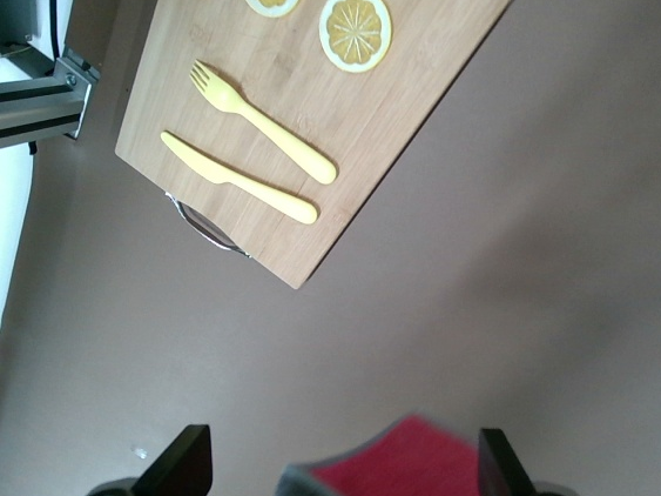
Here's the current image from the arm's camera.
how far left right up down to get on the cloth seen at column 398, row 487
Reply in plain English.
You'd go 2.0 cm to the right and 4.6 cm down.
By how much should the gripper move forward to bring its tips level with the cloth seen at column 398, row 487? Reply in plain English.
4.1 cm or so.
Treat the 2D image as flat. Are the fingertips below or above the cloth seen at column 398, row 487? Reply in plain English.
In the 2D image, the fingertips are above the cloth seen at column 398, row 487.
